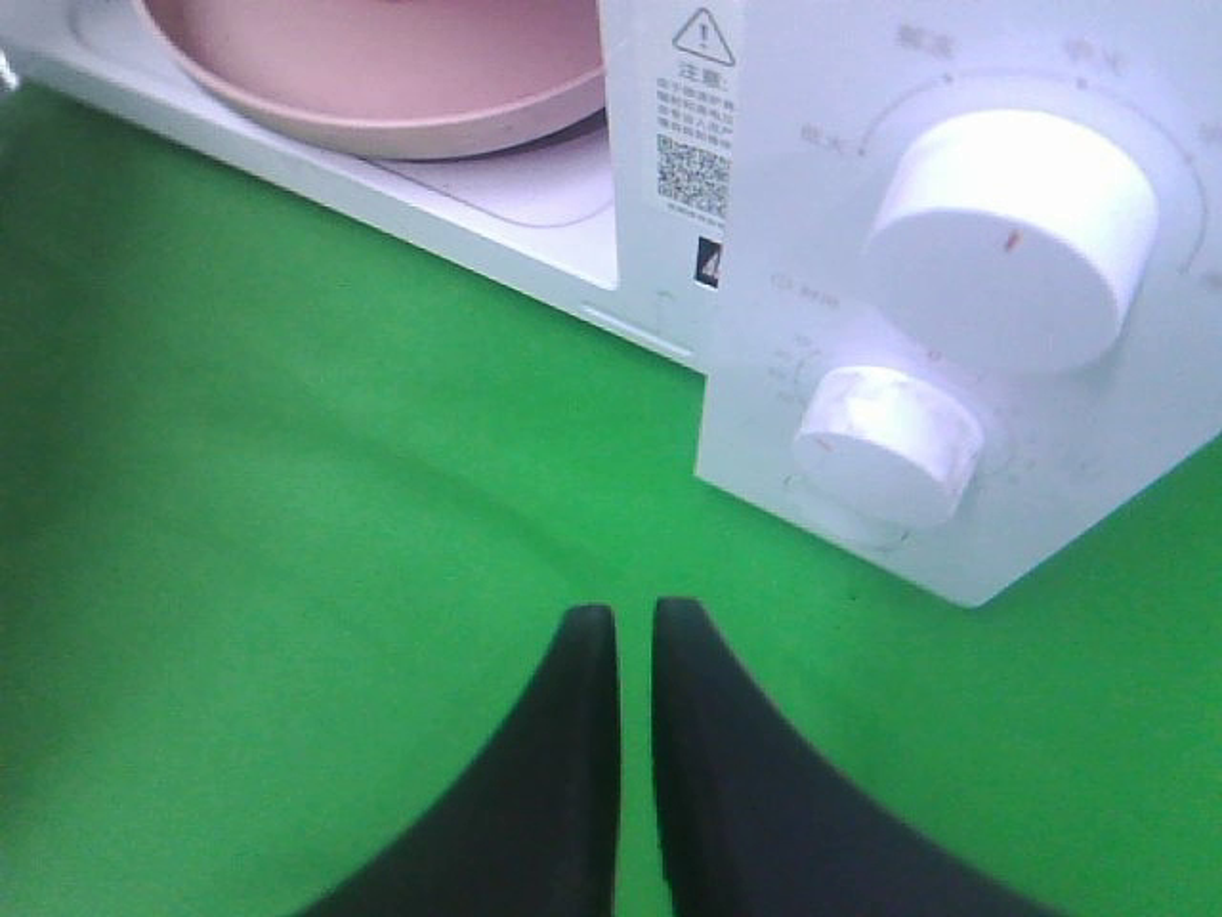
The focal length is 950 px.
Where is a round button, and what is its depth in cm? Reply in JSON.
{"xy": [1016, 224], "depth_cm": 11.8}
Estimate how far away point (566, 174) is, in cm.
30.5
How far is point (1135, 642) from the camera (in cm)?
28.6
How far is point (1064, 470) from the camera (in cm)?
18.6
